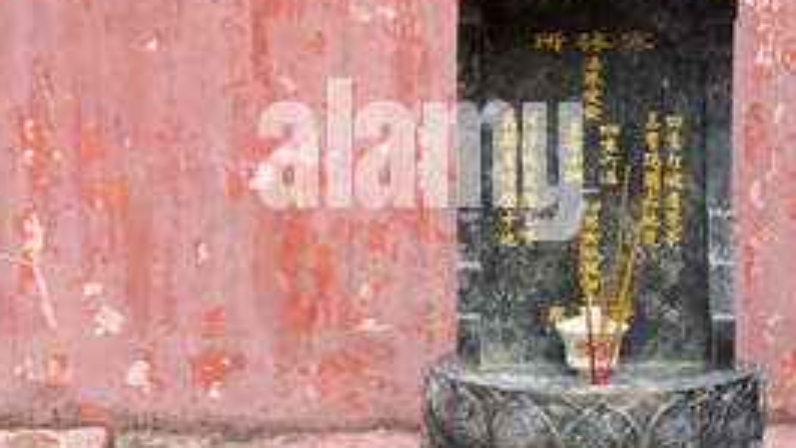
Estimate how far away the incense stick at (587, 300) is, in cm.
408.2
